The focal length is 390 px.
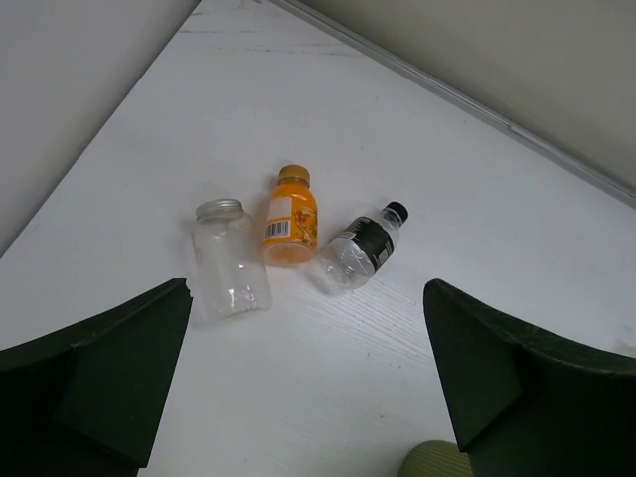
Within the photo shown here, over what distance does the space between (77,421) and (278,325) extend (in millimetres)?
384

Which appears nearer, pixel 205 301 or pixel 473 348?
pixel 473 348

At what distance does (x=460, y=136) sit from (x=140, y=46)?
476mm

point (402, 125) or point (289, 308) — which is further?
point (402, 125)

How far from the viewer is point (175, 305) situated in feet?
0.444

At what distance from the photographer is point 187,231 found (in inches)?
18.27

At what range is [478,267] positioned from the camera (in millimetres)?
552

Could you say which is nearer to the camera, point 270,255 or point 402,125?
point 270,255

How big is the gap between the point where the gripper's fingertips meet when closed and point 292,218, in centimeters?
28.8

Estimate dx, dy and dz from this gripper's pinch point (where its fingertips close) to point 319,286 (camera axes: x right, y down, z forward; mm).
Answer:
(4, 37, 337)

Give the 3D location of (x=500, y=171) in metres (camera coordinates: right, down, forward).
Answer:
(0.283, -0.115, 0.611)

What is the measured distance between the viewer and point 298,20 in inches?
23.29

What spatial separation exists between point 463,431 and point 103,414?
95mm

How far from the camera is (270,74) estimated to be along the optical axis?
0.553 metres

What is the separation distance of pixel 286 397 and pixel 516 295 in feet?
1.161

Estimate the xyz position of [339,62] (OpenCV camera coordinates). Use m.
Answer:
(0.028, -0.277, 0.589)

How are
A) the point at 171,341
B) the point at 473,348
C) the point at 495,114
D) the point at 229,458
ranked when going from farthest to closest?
the point at 495,114, the point at 229,458, the point at 171,341, the point at 473,348

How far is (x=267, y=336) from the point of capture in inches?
17.89

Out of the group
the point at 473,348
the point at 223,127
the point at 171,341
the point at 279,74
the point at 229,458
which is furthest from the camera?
the point at 279,74

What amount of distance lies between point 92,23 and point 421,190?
1.468 feet

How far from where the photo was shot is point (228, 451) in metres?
0.412

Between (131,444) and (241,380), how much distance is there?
0.346m

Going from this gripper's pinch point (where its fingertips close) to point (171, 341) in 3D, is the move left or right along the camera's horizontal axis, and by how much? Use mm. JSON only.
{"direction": "left", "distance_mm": 45}

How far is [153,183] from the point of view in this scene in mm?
469

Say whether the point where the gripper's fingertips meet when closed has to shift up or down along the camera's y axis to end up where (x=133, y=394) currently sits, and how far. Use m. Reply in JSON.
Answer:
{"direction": "down", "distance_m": 0.025}

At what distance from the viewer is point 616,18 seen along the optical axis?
480 millimetres

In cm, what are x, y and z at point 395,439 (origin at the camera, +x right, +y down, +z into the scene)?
(8.8, 23.2, 45.8)
